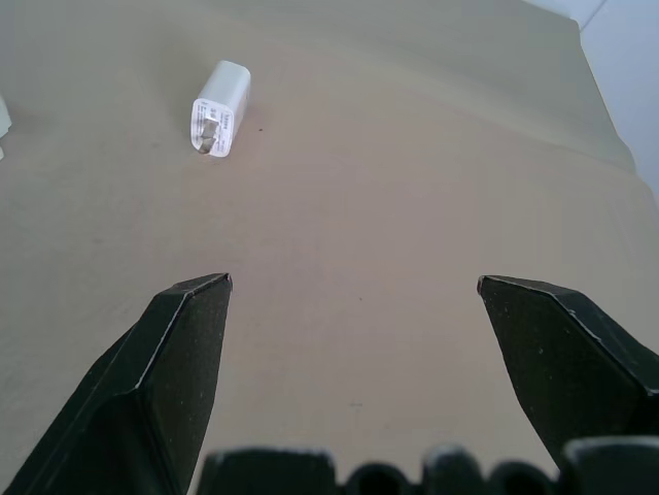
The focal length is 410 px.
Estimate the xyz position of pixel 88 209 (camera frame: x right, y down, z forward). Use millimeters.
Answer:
(-123, -18, 212)

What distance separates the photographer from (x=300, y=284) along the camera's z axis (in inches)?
8.98

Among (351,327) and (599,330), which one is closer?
(599,330)

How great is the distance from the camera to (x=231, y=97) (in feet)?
0.823

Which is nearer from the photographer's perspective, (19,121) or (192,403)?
(192,403)

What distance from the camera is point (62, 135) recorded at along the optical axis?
233mm

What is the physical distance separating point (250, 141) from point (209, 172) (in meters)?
0.042

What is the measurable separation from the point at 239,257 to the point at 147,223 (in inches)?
2.04

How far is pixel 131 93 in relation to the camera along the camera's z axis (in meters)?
0.270

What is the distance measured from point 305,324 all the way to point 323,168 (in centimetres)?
12.0

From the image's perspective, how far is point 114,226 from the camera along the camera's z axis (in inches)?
8.31

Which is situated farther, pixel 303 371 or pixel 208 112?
pixel 208 112

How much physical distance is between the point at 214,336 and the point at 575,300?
2.85 inches

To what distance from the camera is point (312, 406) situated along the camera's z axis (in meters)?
0.189

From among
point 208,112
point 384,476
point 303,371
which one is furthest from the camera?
point 208,112

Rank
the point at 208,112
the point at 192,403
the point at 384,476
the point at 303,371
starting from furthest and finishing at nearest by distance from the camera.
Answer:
the point at 208,112 → the point at 303,371 → the point at 192,403 → the point at 384,476

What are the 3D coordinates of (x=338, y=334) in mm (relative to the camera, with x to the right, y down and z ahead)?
(8, 47, 217)

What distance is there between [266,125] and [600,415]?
27.0 cm

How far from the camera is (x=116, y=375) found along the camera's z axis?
60 mm

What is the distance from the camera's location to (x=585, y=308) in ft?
0.233

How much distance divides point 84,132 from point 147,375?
9.03 inches

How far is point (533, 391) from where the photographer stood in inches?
3.15

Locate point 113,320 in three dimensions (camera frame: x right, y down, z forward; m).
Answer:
(-0.094, 0.034, 0.183)
